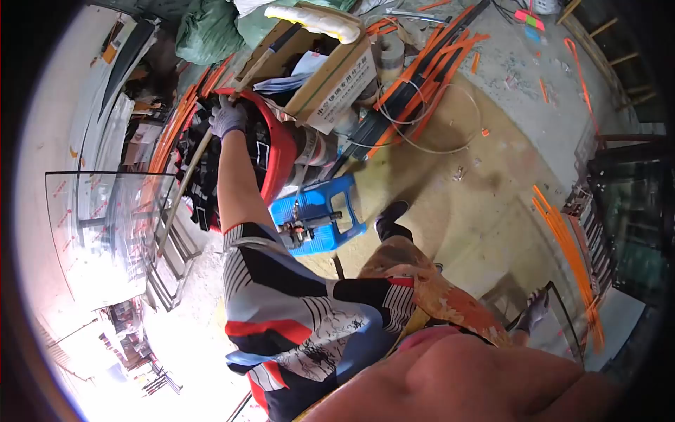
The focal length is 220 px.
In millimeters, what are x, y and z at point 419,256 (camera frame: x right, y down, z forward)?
(237, 159, 664)

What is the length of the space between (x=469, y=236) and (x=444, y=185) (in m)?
0.36

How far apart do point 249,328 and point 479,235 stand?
1368mm

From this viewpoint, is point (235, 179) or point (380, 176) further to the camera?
point (380, 176)

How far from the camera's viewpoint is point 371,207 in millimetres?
1321

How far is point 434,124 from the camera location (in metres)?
1.12

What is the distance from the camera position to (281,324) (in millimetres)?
139

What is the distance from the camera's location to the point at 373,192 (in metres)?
1.30

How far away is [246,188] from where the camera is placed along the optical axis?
0.29 m

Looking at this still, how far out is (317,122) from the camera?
0.73 meters

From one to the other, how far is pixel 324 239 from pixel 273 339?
773 millimetres

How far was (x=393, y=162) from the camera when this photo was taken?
4.072 ft

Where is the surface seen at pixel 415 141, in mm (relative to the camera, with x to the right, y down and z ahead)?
(402, -390, 1171)

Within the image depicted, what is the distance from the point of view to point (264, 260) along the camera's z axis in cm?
21.7

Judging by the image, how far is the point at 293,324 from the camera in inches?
5.54

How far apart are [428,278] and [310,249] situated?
715mm

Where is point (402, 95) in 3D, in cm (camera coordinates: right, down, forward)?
(32.8, -65.8, 110.9)

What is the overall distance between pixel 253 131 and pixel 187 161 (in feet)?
0.79

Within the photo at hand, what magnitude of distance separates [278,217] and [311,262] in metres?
0.62
